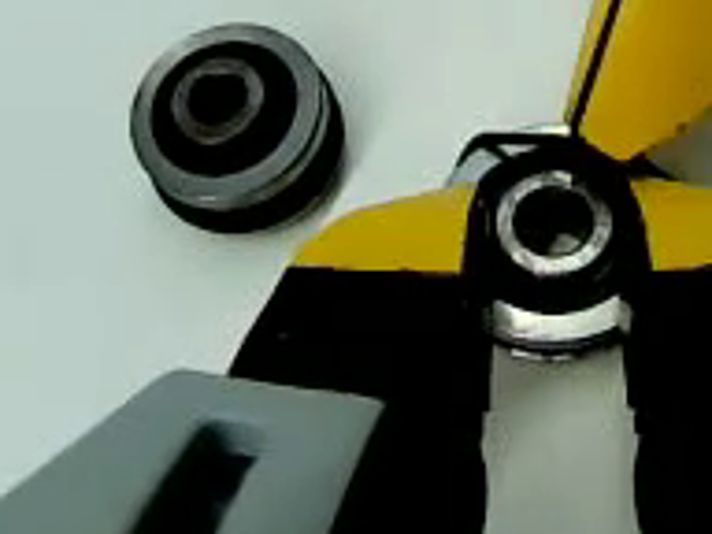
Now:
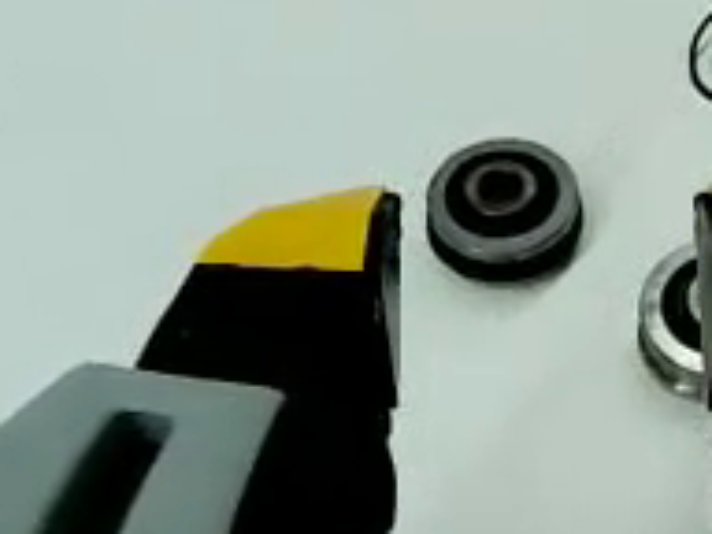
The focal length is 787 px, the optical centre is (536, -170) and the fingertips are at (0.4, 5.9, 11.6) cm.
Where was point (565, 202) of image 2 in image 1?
[308, 110]
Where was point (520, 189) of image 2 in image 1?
[243, 98]
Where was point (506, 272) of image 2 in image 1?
[247, 218]
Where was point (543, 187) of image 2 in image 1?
[274, 92]
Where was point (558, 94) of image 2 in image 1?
out of view
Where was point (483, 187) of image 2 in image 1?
[196, 102]
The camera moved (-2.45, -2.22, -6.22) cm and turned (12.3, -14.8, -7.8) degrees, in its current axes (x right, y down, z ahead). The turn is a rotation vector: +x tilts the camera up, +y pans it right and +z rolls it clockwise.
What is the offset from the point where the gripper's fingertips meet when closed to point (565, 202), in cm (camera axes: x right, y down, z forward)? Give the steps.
Same point in image 1: (308, 110)
Lens distortion: too large to triangulate
Depth: about 19.3 cm
Right of the camera: about 0.8 cm
Down from the camera: about 9.9 cm
From the fingertips = (right, down, depth) - fingertips = (0.8, 9.9, 19.3) - (0.4, 5.9, 11.6) = (0.4, 4.0, 7.7) cm
Would closing now pinch that exact spot? no
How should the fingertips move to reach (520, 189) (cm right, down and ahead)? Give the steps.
Same point in image 1: (243, 98)
Lens distortion: too large to triangulate
Depth: about 19.8 cm
Right of the camera: about -0.4 cm
Down from the camera: about 9.8 cm
From the fingertips = (right, down, depth) - fingertips = (-0.4, 9.8, 19.8) - (0.4, 5.9, 11.6) = (-0.8, 3.9, 8.2) cm
Would closing now pinch that exact spot? no
